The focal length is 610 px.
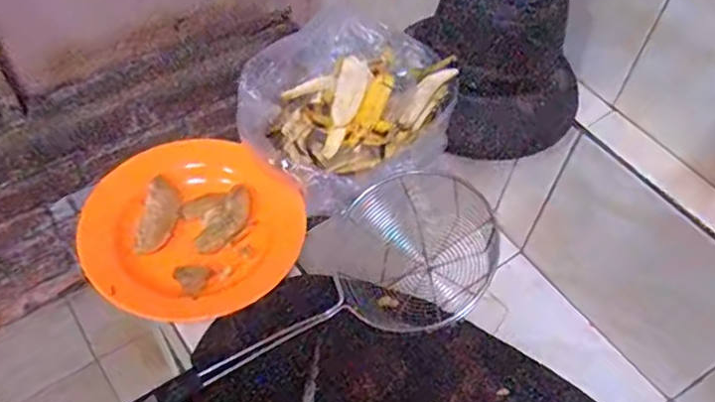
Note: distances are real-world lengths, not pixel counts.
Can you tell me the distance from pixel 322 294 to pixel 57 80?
792 mm

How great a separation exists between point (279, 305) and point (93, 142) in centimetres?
79.9

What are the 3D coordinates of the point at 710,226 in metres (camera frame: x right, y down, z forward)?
(0.412, 0.030, 0.712)

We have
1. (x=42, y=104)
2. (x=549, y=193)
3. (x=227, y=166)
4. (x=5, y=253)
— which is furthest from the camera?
(x=5, y=253)

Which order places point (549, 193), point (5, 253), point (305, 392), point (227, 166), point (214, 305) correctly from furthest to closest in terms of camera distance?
point (5, 253) → point (549, 193) → point (227, 166) → point (214, 305) → point (305, 392)

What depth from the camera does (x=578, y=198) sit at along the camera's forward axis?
836 millimetres

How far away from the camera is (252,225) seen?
62.8 centimetres

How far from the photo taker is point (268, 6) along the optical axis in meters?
1.247

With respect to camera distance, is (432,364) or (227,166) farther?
(227,166)

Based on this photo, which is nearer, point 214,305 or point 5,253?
point 214,305

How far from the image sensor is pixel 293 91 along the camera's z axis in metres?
0.641

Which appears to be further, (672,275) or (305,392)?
(672,275)

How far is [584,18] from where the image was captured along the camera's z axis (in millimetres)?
751

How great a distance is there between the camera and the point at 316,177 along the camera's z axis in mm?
610

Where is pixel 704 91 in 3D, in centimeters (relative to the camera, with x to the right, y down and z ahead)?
(38.2, -12.0, 67.5)

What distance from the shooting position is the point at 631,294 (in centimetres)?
81.7

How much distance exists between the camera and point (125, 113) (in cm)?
119.8

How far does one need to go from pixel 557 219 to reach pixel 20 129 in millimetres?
925

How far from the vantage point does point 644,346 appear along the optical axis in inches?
32.16

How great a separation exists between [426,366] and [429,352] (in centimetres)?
1.3

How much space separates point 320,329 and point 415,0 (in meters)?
0.766

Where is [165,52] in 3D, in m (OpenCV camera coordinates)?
(-0.370, -0.286, 1.194)

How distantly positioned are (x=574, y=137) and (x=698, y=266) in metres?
0.216
